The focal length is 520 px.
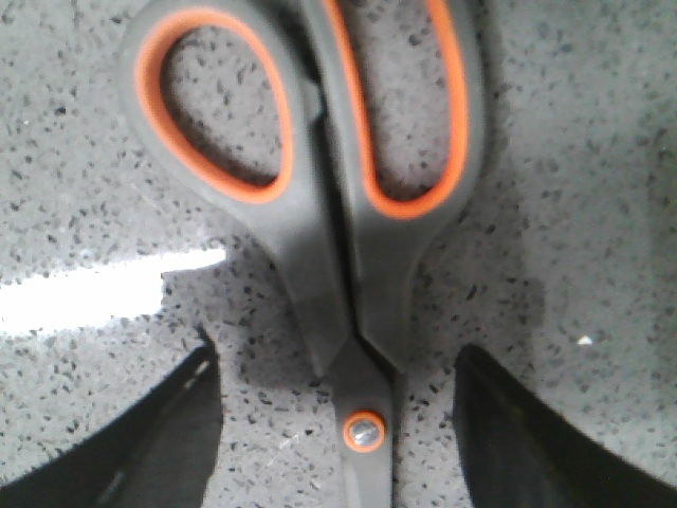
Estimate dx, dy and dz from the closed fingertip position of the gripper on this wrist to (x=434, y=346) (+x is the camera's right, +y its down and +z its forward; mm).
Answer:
(23, -5, 17)

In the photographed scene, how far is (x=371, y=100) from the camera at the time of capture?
123 mm

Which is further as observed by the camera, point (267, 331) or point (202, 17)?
point (267, 331)

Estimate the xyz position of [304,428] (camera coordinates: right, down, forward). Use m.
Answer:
(-0.010, 0.050, 0.140)

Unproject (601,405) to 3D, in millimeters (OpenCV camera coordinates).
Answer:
(68, 42, 136)

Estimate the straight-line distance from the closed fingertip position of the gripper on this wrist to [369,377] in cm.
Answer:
1.2

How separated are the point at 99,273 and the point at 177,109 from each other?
46 millimetres

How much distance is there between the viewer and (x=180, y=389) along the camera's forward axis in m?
0.10

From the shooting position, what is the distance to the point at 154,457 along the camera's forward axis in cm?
8.2

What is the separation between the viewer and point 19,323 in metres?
0.14

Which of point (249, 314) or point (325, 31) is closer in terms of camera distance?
point (325, 31)

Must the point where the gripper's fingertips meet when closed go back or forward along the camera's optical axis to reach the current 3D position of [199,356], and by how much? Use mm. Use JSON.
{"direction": "forward", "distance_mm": 18}

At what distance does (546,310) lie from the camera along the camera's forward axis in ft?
0.43

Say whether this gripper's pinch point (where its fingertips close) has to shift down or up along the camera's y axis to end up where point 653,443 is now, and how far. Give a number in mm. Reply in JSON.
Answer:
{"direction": "down", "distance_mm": 21}

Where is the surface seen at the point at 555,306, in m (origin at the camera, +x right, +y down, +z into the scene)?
(0.054, 0.016, 0.132)

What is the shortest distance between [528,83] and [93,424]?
0.14 metres

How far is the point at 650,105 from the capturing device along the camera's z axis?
0.12 meters

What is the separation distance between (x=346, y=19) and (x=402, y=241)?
5.2 centimetres

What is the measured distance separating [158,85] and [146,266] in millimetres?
45

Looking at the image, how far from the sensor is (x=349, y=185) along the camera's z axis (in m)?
0.12

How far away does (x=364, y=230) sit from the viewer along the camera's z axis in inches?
4.65

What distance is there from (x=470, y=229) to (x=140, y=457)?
0.09 metres

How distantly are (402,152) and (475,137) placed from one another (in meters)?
0.02

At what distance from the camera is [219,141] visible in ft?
0.41
